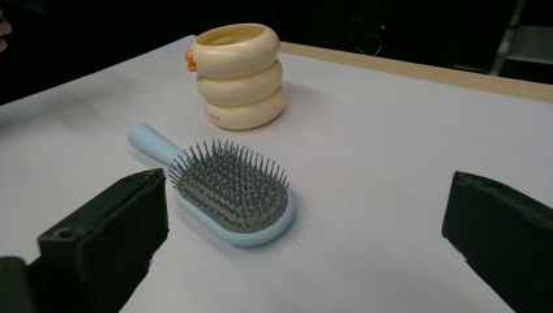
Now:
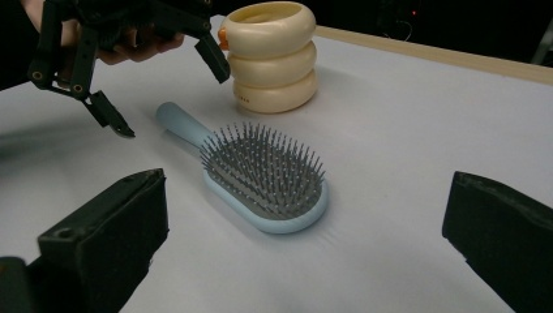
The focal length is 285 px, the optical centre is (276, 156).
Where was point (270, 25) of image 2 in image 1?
[235, 46]
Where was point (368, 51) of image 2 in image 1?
[334, 66]
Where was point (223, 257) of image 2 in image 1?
[194, 273]
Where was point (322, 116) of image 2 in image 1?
[291, 130]
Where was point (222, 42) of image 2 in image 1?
[190, 64]
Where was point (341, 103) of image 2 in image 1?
[308, 117]
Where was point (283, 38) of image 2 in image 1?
[248, 58]
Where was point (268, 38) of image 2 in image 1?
[233, 59]
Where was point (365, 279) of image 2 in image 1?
[331, 285]
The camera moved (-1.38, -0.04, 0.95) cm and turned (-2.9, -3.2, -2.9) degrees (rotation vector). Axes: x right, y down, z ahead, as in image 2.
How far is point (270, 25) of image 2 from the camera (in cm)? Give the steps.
Match in image 1: (235, 46)
Lens distortion: small
Corrected for the turn = (235, 46) rotated by (2.9, 3.2, 2.9) degrees = (256, 28)
Shift in x = 256 − 270 = -14 px
Pixels from centre = 256 − 276 = -20 px
Depth = (focal length × move right − pixels from centre × move ahead) ÷ shift = (285 × (-1.38) − (-20) × 0.95) ÷ (-14) = (-393.3 − (-19)) ÷ (-14) = -374.3 ÷ (-14) = 26.7 cm
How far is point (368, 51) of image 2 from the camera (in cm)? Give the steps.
Match in image 1: (334, 66)
Lens distortion: small
Corrected for the turn = (334, 66) rotated by (2.9, 3.2, 2.9) degrees = (357, 52)
Shift in x = 357 − 368 = -11 px
Pixels from centre = 357 − 276 = 81 px
Depth = (focal length × move right − pixels from centre × move ahead) ÷ shift = (285 × (-1.38) − 81 × 0.95) ÷ (-11) = (-393.3 − 76.95) ÷ (-11) = -470.25 ÷ (-11) = 42.8 cm
